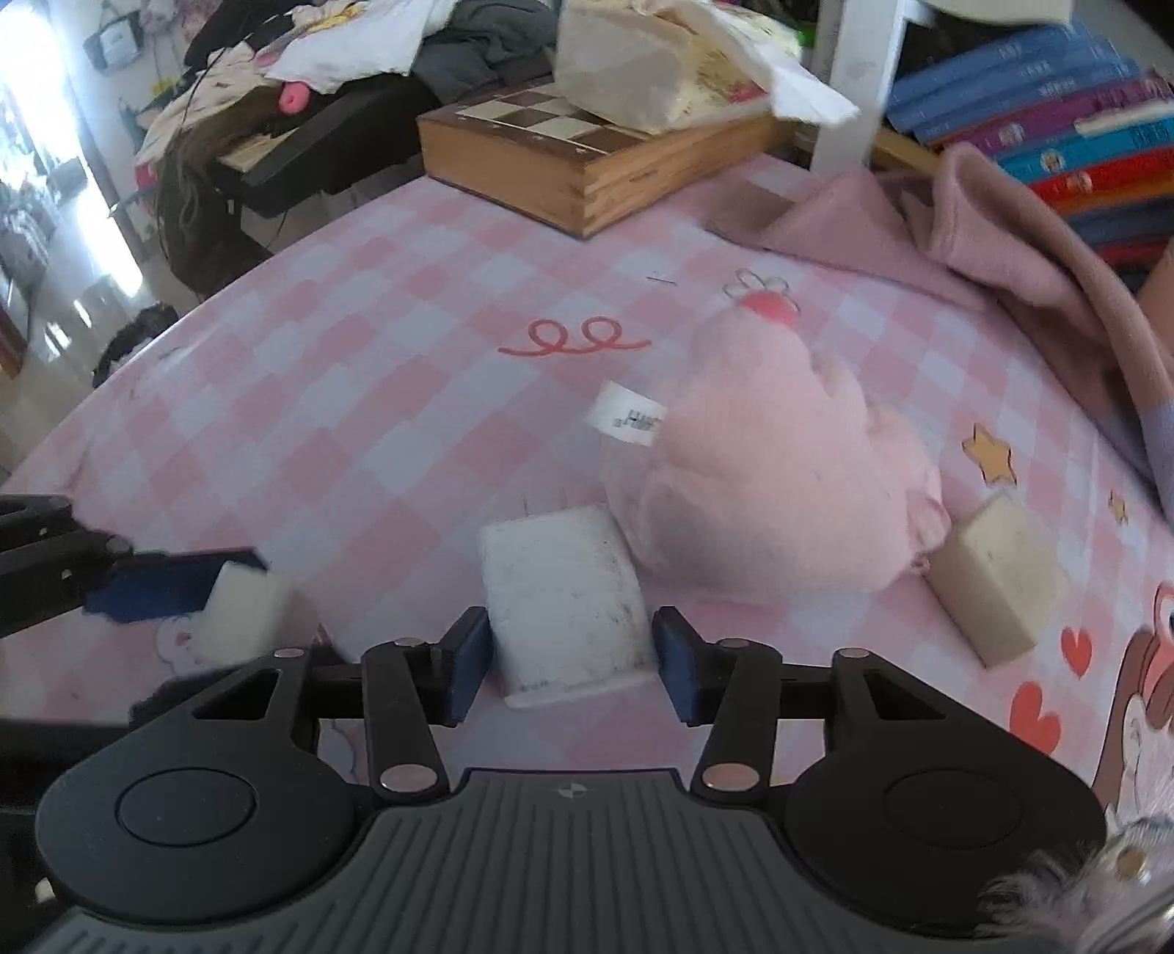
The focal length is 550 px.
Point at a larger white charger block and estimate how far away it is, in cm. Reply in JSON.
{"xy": [563, 601], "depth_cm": 13.6}
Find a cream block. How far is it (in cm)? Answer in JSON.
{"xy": [998, 573], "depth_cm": 14.6}
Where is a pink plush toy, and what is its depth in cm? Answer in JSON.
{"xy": [763, 470], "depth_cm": 12.4}
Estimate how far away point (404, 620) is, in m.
0.170
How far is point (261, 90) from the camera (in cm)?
38.9
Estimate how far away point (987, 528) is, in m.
0.153
